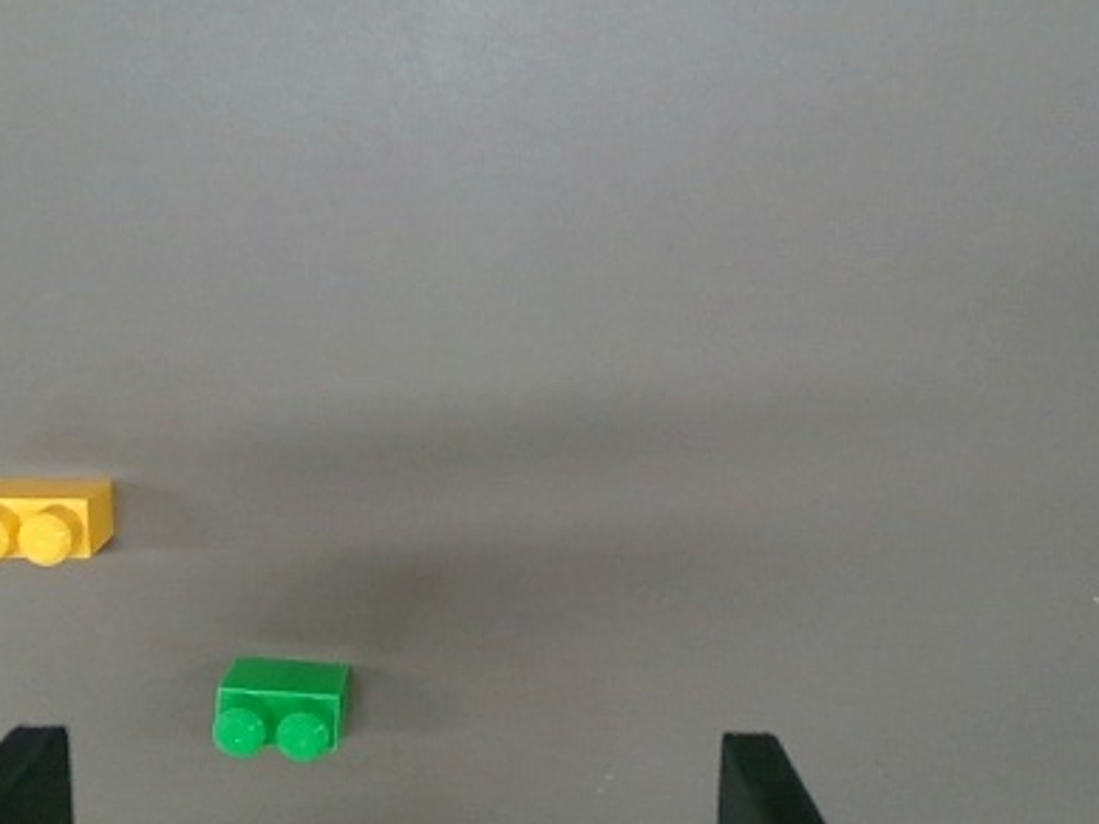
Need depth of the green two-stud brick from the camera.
55.4 cm
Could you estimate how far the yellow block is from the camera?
53.6 cm
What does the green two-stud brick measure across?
6.5 cm
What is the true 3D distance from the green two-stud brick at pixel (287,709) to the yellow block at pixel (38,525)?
15.4 cm
